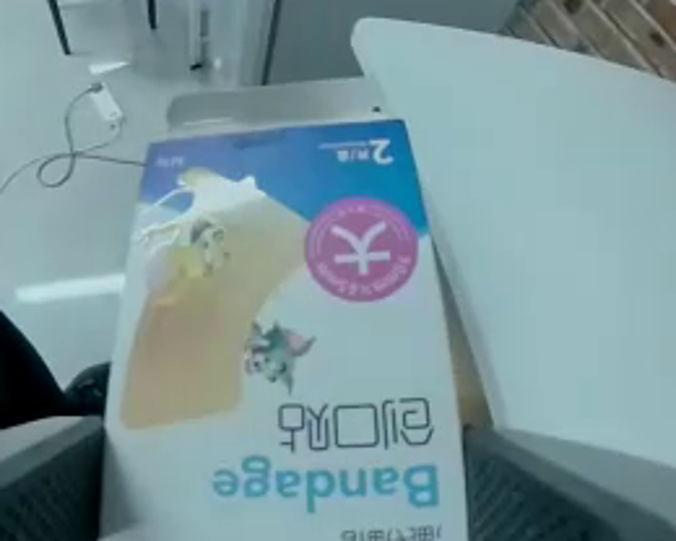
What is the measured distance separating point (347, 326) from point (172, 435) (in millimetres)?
46

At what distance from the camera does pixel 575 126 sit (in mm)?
299

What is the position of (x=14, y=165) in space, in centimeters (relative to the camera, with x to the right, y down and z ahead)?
(-90.1, -28.6, 85.7)

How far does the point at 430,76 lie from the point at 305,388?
0.842 feet

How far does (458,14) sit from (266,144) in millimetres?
782

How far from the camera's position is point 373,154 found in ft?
0.343

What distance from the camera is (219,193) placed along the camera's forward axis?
3.89 inches

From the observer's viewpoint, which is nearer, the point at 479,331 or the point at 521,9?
the point at 479,331

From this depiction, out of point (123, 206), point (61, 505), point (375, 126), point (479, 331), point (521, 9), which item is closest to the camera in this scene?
point (61, 505)

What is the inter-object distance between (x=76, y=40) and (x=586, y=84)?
4.995 feet

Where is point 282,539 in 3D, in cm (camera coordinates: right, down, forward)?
(-1.0, 5.5, 7.1)

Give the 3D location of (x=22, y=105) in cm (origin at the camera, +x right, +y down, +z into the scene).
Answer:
(-97.5, -50.8, 92.5)

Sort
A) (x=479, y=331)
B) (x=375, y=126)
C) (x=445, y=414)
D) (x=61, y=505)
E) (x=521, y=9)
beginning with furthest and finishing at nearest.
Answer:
1. (x=521, y=9)
2. (x=479, y=331)
3. (x=375, y=126)
4. (x=445, y=414)
5. (x=61, y=505)

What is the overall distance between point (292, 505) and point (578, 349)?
0.650 feet

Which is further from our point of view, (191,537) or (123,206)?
(123,206)

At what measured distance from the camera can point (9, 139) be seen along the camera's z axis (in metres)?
0.877

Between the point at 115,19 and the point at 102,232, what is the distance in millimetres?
926

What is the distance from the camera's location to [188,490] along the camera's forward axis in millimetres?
75

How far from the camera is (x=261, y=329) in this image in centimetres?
8.9

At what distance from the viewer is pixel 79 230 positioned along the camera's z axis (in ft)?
2.817

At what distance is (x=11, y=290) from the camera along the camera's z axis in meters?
0.751

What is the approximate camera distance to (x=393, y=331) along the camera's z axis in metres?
0.091

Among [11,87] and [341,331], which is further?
[11,87]
